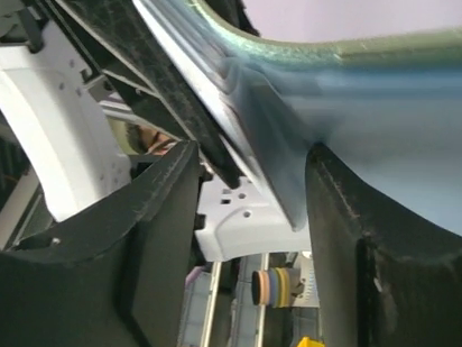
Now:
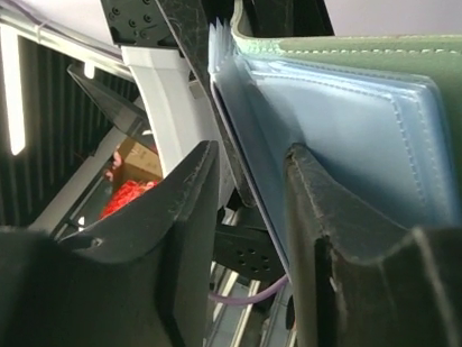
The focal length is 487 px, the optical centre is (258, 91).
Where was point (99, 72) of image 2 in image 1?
out of view
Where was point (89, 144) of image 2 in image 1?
[18, 164]
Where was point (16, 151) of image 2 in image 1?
out of view
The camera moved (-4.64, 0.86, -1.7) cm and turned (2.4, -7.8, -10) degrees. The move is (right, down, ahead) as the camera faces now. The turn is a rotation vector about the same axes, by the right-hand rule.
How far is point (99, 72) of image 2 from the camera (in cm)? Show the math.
In image 1: out of view, so can't triangulate
Depth ≈ 82.4 cm
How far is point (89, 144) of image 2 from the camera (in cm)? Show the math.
In image 1: (18, 164)
Lens distortion: small
Without the rotation = (18, 164) rotated by (-2.4, 7.8, 10) degrees = (84, 145)
Disparity in x = 84 − 89 = -5 px, too small to triangulate
Depth ≈ 455.8 cm
